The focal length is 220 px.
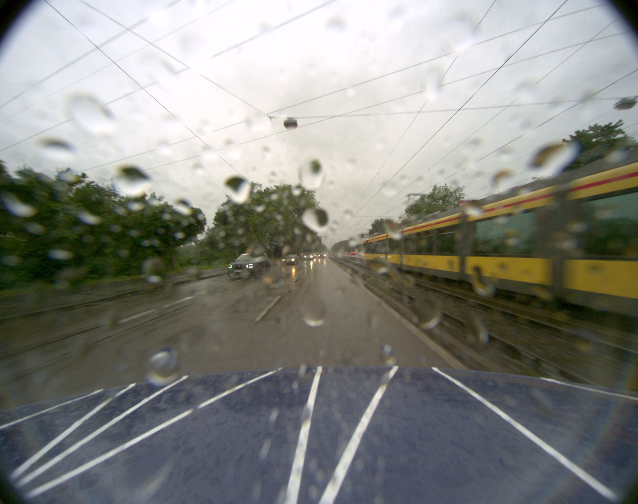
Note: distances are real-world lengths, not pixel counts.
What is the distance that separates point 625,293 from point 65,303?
1478 cm

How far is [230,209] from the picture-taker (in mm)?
50247

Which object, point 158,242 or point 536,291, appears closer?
point 536,291

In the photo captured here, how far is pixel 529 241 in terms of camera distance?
18.8 ft

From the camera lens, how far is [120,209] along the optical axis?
635 inches

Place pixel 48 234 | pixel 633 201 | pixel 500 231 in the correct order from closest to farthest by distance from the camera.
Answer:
pixel 633 201
pixel 500 231
pixel 48 234

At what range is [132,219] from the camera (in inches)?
558

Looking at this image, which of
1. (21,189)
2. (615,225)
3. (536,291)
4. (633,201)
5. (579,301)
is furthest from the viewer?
(21,189)

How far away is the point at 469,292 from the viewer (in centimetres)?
904

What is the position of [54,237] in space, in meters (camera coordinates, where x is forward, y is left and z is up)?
(9.65, 11.46, 0.74)

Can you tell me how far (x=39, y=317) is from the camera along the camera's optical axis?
6340mm

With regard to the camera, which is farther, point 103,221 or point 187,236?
point 187,236

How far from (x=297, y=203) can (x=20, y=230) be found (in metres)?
39.0

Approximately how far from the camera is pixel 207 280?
14592mm

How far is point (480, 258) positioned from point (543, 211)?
246cm

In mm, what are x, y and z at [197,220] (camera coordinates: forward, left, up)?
(17183, 9393, 2612)

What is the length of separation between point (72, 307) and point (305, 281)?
8961 millimetres

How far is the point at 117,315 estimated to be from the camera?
6.55 m

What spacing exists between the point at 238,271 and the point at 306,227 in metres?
44.0

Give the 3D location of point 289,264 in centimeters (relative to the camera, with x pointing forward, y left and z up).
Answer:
(2908, 405, -125)

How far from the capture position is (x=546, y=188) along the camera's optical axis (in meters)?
5.64

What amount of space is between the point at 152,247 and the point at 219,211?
39115mm

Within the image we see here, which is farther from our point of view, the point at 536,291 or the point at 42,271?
the point at 42,271
